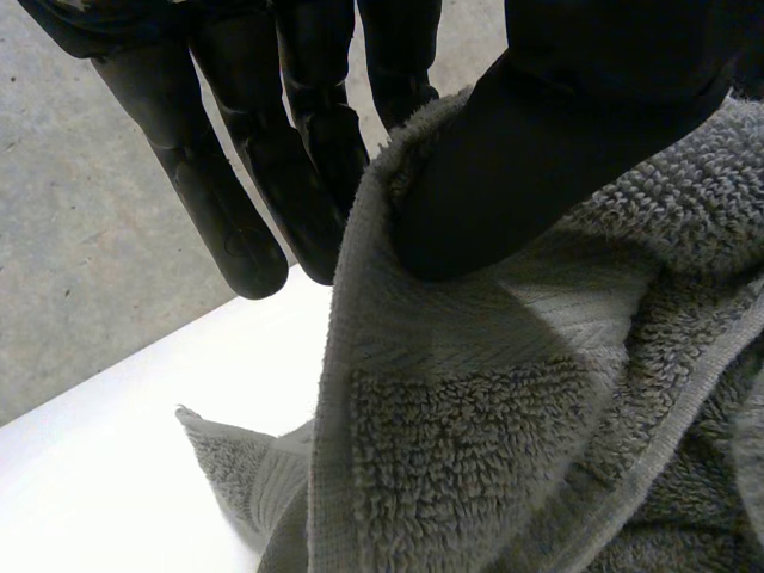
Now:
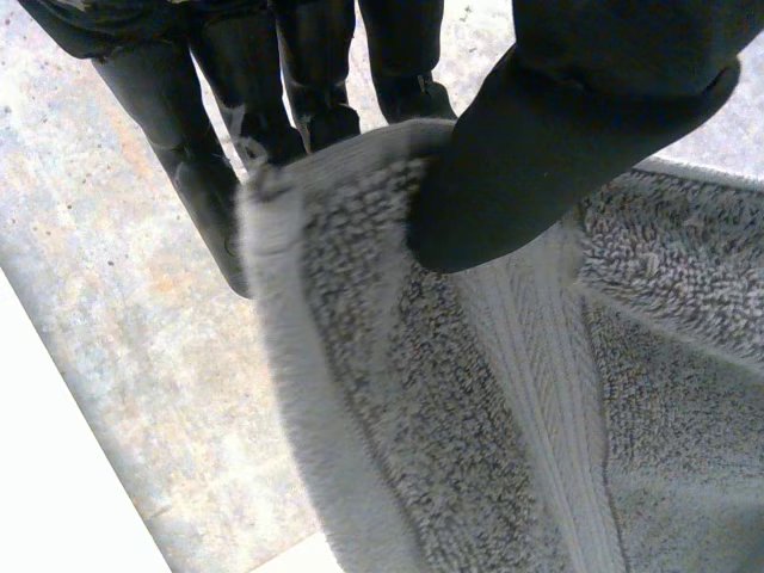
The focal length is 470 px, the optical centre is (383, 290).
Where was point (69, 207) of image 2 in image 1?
out of view
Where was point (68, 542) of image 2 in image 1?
out of view
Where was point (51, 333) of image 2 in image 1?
out of view
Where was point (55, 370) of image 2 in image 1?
out of view
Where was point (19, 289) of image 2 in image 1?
out of view
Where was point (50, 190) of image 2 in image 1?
out of view
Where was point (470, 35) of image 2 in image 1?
out of view
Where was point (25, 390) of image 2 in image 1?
out of view
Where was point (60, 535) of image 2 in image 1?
out of view
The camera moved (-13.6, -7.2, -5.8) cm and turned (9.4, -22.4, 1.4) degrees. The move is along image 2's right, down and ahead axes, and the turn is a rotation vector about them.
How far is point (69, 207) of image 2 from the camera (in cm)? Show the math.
Same point in image 1: out of view, so can't triangulate
Estimated depth ≈ 62.9 cm
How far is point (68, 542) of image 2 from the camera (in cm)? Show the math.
Same point in image 1: out of view, so can't triangulate
Estimated depth ≈ 50.8 cm
